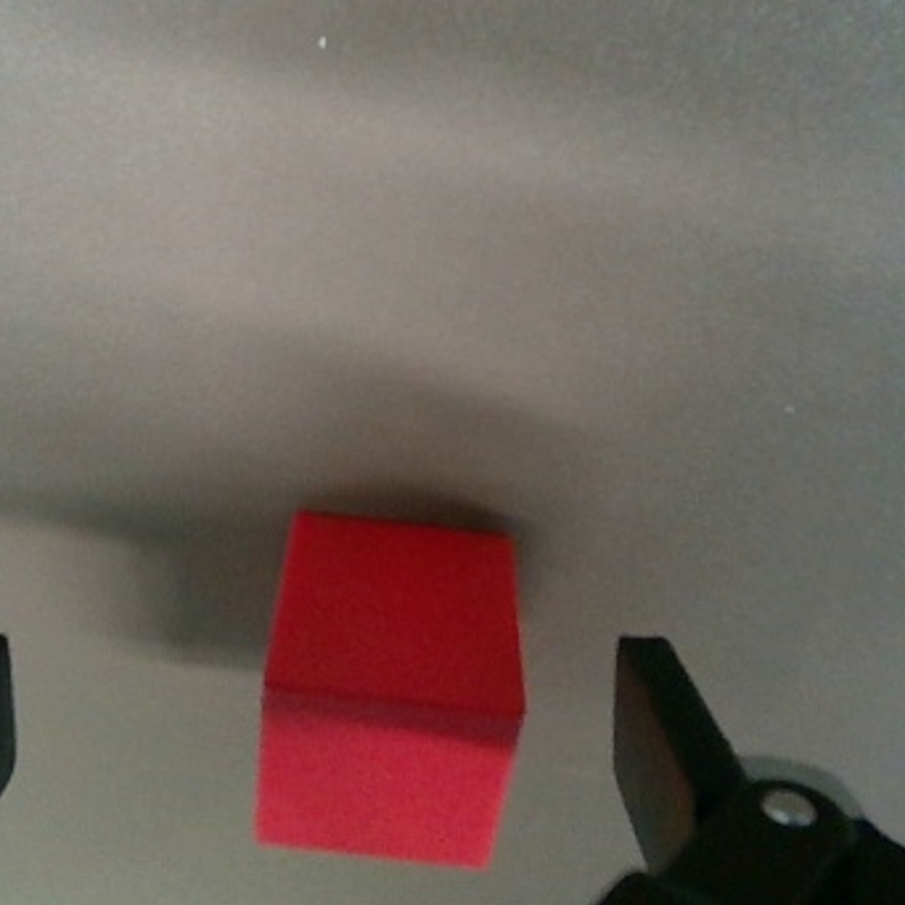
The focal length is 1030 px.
Do you know how wide the red cube is? In cm, please. Answer: 3.2 centimetres
what depth is the red cube at
In cm, please. Answer: 12.6 centimetres
